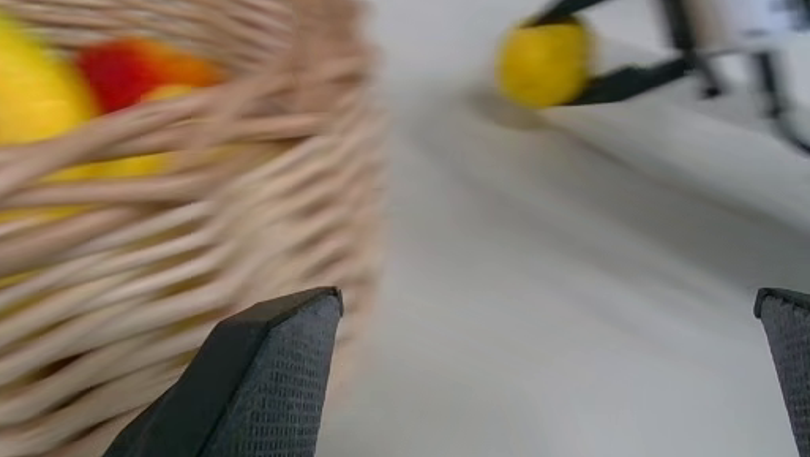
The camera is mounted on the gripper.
Query: Give me the depth of the lemon located at column 545, row 65. In mm, please. Answer in JSON.
Result: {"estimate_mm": 319}
Query: For a two-finger grasp, how wide is the lemon located at column 545, row 65 (mm)? Answer in JSON.
Result: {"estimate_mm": 48}
